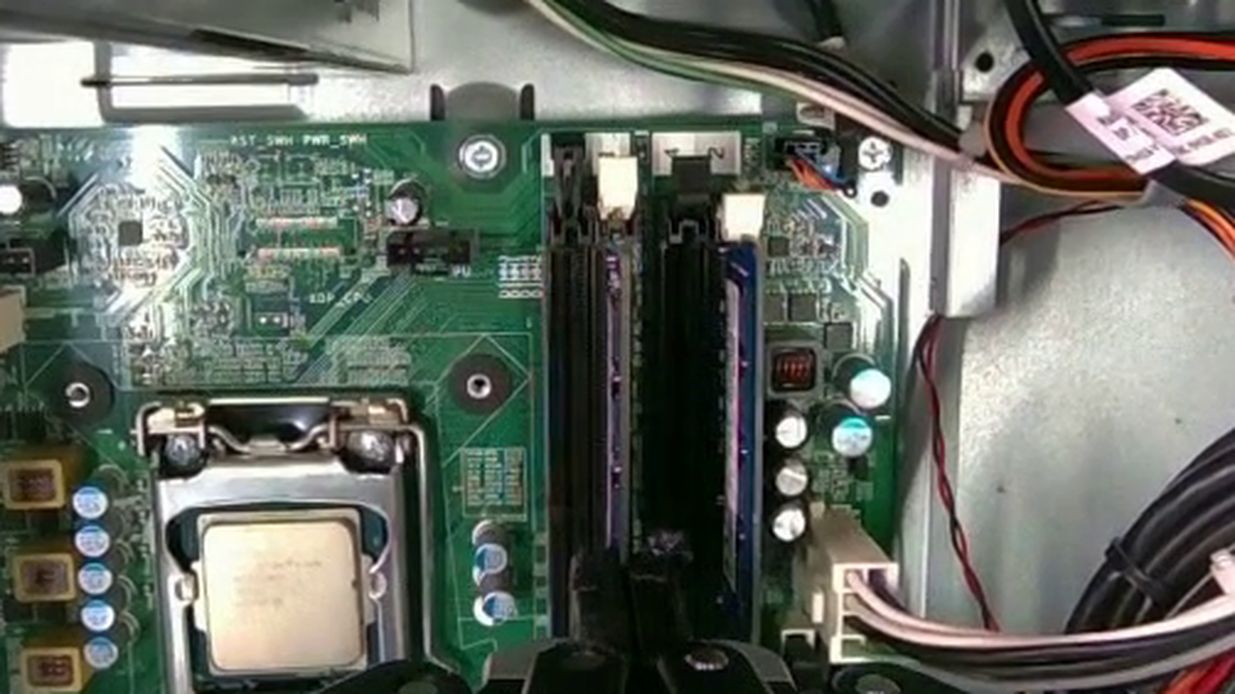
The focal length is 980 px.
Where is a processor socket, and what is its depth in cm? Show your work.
Location: (279, 611)
Edge pixels: (197, 596), (361, 590)
Size in the image = sqrt((361 - 197)^2 + (596 - 590)^2) = 164 px
Real size ≈ 3.1 cm
Distance from the camera = focal length * real size / size in the image = 980 * 3.1 / 164 = 18.5 cm
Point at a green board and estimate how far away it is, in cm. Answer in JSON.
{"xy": [225, 271], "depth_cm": 18.1}
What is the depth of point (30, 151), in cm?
17.7
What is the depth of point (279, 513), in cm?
18.2
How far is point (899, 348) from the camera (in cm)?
19.8
